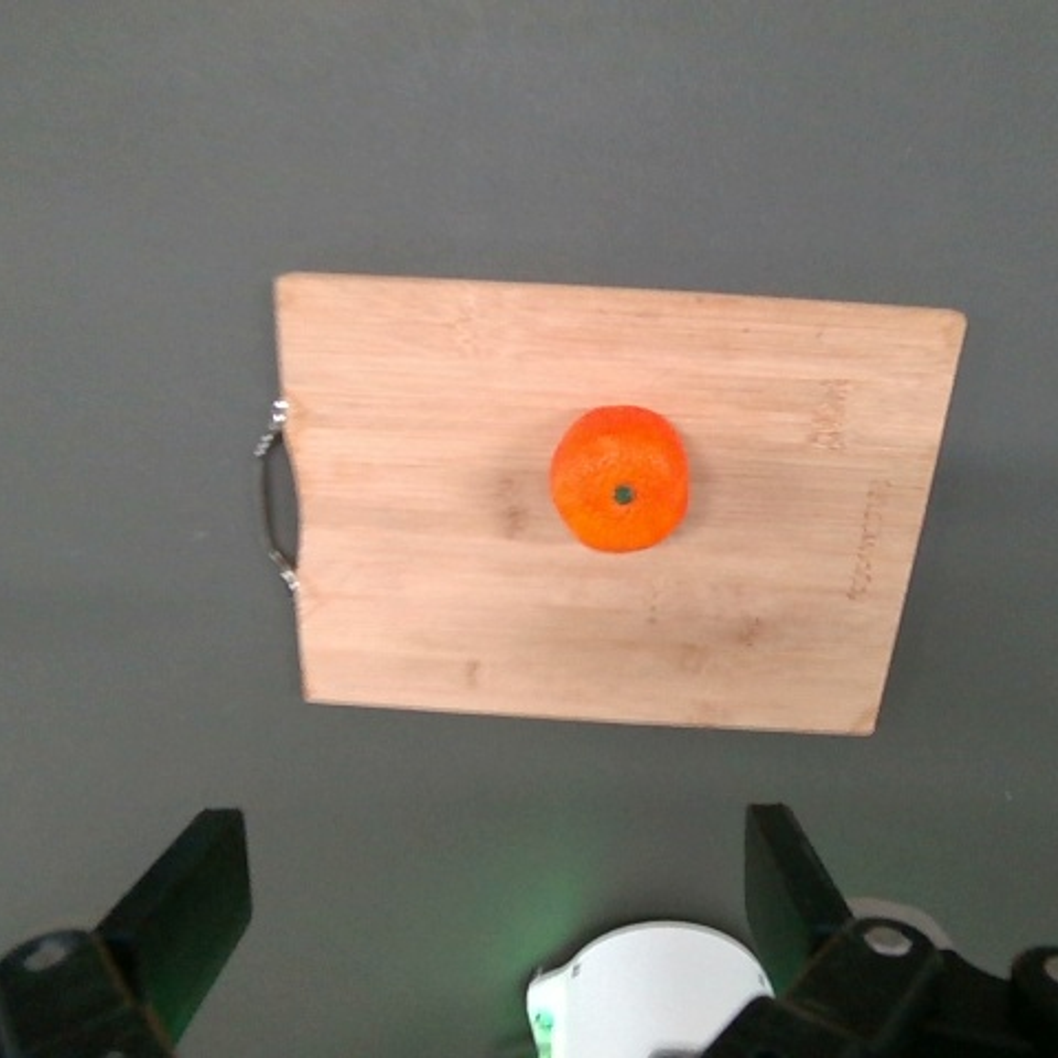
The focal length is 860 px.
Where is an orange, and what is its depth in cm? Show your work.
Location: (618, 463)
Endpoints: (619, 406), (619, 549)
Size in pixels = 549 - 406 = 143 px
Real size ≈ 6.7 cm
Depth = focal length * real size / size in pixels = 860 * 6.7 / 143 = 40.3 cm
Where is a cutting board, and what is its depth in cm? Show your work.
Location: (450, 594)
Endpoints: (298, 488), (921, 521)
Size in pixels = sqrt((921 - 298)^2 + (521 - 488)^2) = 624 px
Real size ≈ 32.5 cm
Depth = focal length * real size / size in pixels = 860 * 32.5 / 624 = 44.8 cm
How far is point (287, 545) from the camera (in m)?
0.47
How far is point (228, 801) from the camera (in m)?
0.54
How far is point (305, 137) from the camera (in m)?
0.40
